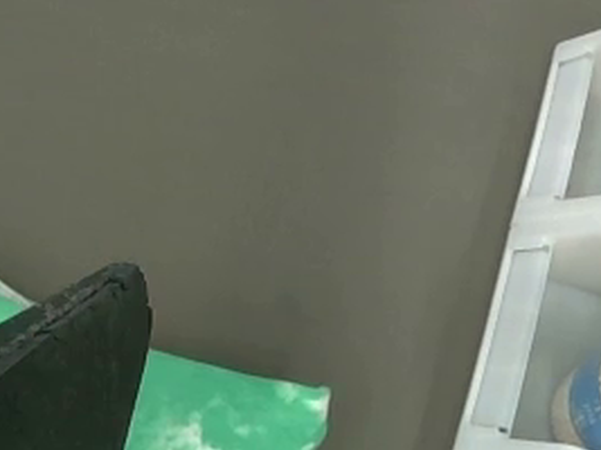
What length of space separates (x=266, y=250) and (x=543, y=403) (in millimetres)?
164

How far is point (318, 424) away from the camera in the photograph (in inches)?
15.37

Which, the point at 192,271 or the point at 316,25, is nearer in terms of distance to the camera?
the point at 192,271

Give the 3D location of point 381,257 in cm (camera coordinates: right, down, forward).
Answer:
(4.4, 1.7, 47.4)

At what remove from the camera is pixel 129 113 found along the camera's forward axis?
0.51m

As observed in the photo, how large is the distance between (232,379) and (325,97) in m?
0.19

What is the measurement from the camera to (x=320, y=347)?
0.45m

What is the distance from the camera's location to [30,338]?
11.2cm

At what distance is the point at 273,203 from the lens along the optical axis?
48.6cm

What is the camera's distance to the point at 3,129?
1.650 ft

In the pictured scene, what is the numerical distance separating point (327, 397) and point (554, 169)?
17.0 centimetres

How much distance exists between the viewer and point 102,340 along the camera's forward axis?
0.435 feet

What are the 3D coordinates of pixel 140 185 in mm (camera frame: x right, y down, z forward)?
(-86, -22, 490)

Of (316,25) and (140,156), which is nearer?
(140,156)

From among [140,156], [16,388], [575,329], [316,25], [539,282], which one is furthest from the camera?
[316,25]

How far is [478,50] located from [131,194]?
0.727 feet

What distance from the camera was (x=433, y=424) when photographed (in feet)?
1.44

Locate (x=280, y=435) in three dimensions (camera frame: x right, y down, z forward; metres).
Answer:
(-0.008, 0.090, 0.386)

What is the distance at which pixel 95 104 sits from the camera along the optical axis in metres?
0.51

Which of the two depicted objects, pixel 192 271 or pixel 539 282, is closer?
pixel 539 282

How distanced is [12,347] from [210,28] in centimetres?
44.2

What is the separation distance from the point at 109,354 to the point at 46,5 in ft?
1.46

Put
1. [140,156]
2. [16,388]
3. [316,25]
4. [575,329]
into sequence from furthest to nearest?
[316,25] > [140,156] > [575,329] > [16,388]
